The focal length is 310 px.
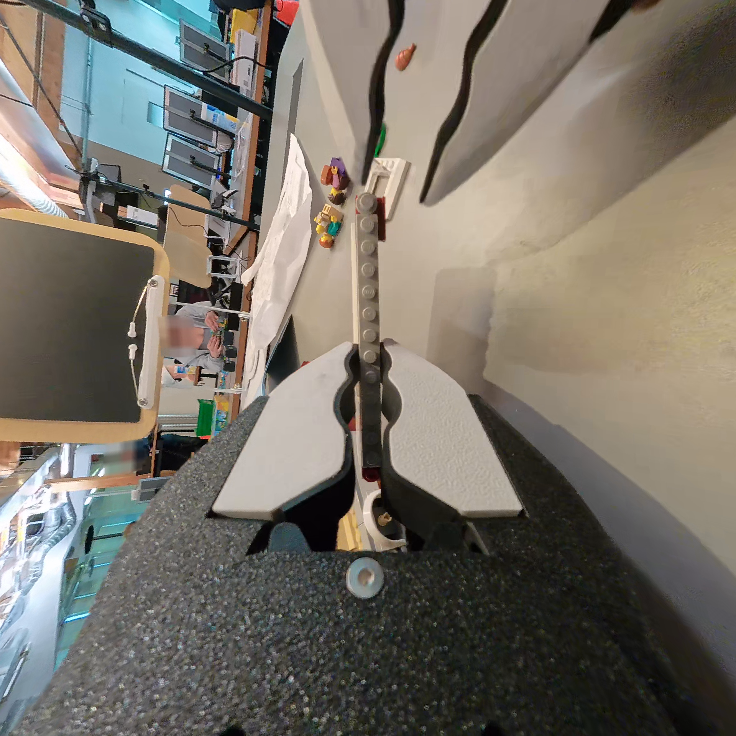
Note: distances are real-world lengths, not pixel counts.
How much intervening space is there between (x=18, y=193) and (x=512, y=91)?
19.310 feet

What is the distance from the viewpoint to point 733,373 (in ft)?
0.260

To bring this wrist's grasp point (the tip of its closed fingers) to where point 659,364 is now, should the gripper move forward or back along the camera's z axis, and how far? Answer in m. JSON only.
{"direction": "back", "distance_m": 0.053}

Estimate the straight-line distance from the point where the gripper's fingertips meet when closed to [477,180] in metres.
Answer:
0.102

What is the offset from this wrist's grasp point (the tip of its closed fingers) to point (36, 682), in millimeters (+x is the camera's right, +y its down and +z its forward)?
(-4962, 4715, 4475)

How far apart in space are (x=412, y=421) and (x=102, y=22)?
2.684ft

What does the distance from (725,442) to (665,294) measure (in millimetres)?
43

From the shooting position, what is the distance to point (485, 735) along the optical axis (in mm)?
41

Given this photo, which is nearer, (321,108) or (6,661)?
(321,108)

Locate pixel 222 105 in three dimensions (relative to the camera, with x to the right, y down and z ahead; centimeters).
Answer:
(-102.7, -185.7, 218.5)

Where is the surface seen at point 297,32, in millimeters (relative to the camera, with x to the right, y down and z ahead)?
(-113, -538, 495)

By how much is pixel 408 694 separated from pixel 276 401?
70mm

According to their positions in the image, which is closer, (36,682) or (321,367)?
(321,367)

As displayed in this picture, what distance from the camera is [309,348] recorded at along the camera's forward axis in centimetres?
33.5

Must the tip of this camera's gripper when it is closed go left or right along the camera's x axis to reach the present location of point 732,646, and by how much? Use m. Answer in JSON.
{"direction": "right", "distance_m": 0.090}

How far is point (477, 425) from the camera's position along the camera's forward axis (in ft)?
0.277

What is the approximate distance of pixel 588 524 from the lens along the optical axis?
6.1cm

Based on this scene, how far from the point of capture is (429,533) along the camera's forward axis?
0.236 ft

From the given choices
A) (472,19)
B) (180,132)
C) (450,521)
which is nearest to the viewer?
(450,521)

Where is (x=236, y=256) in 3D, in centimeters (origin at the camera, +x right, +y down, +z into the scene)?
(-83.6, -70.9, 196.0)

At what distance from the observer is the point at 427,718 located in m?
0.037

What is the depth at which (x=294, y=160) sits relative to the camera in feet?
1.418

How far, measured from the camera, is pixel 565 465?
11.1 cm

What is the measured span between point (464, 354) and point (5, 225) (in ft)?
2.170

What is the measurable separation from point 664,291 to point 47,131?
5780mm

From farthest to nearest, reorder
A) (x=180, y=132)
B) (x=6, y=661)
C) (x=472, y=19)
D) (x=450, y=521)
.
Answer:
(x=6, y=661) → (x=180, y=132) → (x=472, y=19) → (x=450, y=521)

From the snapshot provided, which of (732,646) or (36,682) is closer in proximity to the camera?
(732,646)
